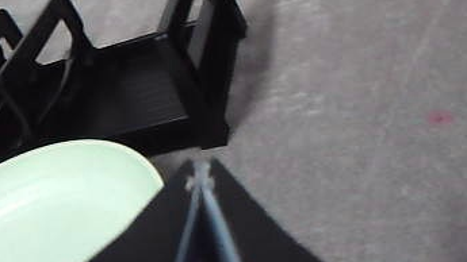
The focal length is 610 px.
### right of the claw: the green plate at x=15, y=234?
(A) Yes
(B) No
B

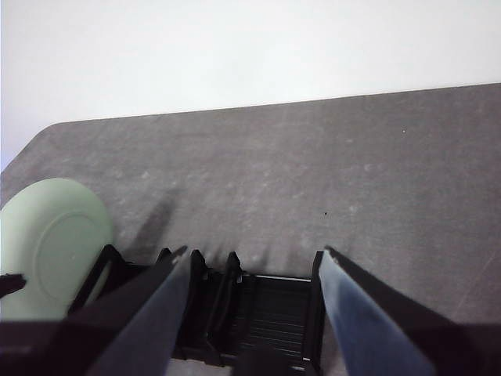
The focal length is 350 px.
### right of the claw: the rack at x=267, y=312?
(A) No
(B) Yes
B

